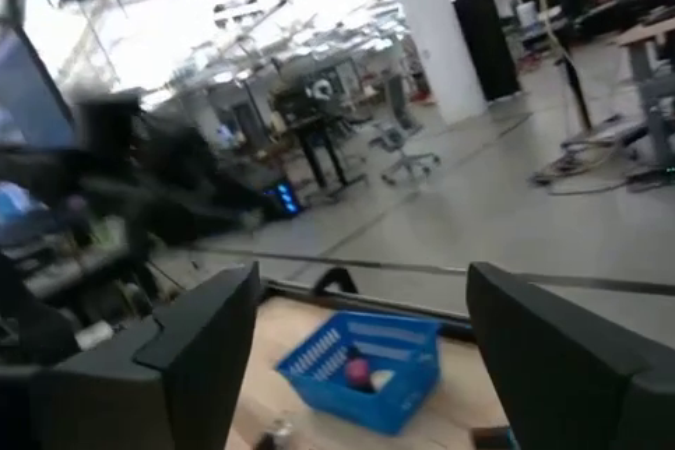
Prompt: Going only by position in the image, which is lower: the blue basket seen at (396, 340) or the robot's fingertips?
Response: The blue basket seen at (396, 340).

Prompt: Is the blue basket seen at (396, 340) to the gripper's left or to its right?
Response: Right.

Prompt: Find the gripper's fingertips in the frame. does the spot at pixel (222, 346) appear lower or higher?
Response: Lower.

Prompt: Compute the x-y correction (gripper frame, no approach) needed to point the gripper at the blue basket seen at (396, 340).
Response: Right: 0.071 meters and down: 0.263 meters.

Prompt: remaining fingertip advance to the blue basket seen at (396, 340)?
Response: 0.320 meters.

